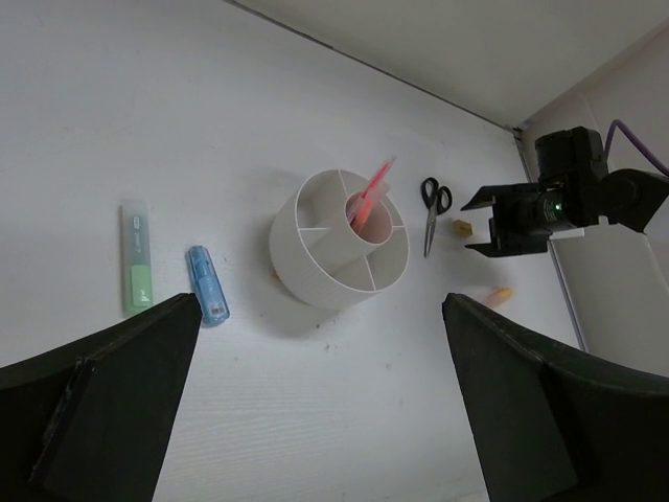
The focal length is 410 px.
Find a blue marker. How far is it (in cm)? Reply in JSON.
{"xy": [207, 288], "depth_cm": 41.4}
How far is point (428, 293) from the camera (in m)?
0.60
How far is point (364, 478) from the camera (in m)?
0.44
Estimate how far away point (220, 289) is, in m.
0.42
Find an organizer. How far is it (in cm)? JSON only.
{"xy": [305, 243], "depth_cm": 43.6}
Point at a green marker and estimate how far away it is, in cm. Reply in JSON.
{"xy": [138, 288], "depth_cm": 37.7}
